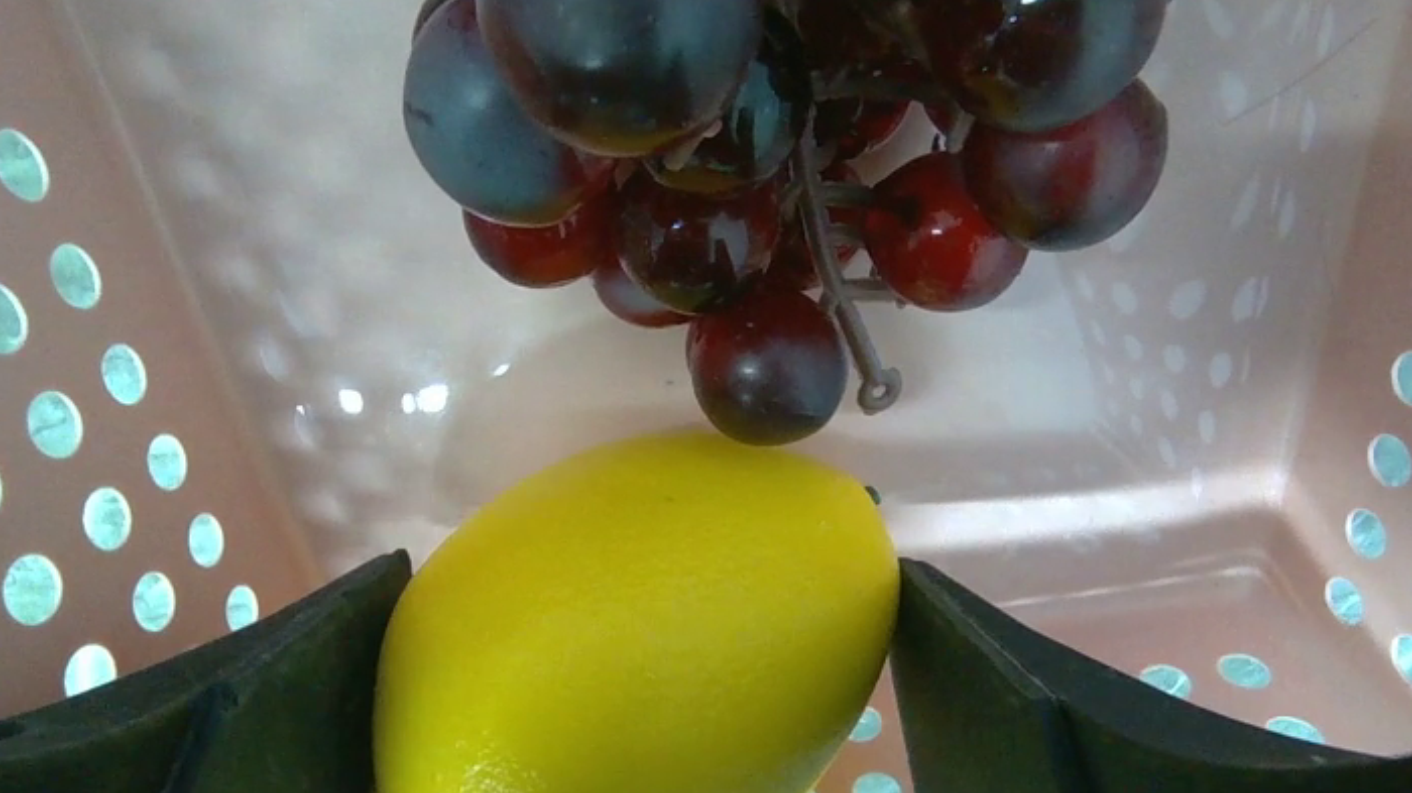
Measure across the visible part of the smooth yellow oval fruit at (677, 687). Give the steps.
Real size ≈ 6.3 cm
Edges: (391, 622), (849, 727)
Size in pixels = √((849 − 391)² + (727 − 622)²) = 470 px
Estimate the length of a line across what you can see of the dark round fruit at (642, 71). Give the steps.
Real size ≈ 1.7 cm
Edges: (505, 71), (743, 71)
Size in pixels = 743 − 505 = 238 px
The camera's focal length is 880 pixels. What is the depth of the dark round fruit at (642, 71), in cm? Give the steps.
Depth = focal length × real size / size in pixels = 880 × 1.7 / 238 = 6.3 cm
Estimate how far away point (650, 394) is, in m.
0.15
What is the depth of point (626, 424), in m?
0.16
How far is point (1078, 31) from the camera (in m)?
0.07
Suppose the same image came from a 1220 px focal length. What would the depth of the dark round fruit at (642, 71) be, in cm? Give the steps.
Depth = focal length × real size / size in pixels = 1220 × 1.7 / 238 = 8.7 cm
